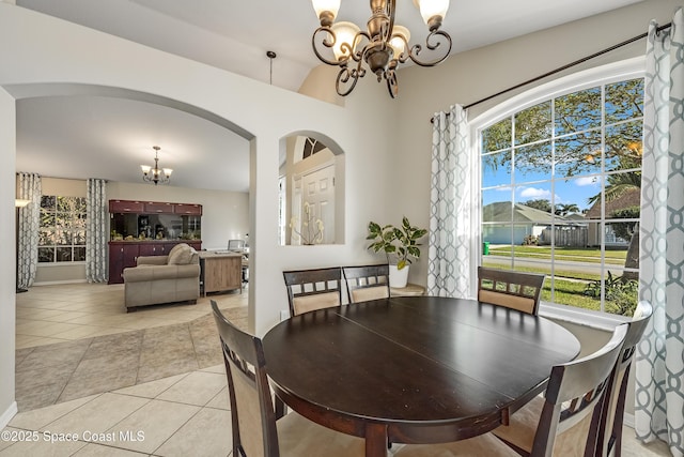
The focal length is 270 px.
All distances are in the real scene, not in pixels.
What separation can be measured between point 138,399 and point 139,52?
2576 millimetres

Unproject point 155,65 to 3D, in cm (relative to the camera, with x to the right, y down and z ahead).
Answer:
(-140, -122, 205)

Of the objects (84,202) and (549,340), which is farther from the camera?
(84,202)

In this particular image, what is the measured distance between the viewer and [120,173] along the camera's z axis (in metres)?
6.73

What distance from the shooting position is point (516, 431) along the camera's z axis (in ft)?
3.59

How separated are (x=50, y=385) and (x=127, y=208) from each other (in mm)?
6169

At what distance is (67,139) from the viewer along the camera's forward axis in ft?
15.4

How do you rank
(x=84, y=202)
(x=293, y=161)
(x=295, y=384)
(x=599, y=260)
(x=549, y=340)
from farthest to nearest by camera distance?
(x=84, y=202), (x=293, y=161), (x=599, y=260), (x=549, y=340), (x=295, y=384)

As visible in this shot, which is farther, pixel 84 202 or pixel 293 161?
pixel 84 202

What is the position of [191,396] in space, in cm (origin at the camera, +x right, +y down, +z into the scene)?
(-117, 130, 213)

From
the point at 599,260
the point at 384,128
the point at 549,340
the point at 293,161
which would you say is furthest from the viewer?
the point at 293,161

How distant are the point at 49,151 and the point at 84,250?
2907 millimetres

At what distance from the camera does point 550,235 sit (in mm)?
2297

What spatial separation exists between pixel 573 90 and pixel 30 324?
261 inches

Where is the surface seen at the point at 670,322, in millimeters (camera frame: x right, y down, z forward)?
(1890, 541, 1578)

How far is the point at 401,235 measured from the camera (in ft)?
9.53

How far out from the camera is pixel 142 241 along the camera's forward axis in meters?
7.19

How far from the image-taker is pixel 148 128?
4.40 metres

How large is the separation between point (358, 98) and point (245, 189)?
669cm

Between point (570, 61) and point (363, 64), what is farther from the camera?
point (363, 64)

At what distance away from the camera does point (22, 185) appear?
6219 millimetres

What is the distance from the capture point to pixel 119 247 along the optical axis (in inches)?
271

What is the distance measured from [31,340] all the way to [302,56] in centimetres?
444
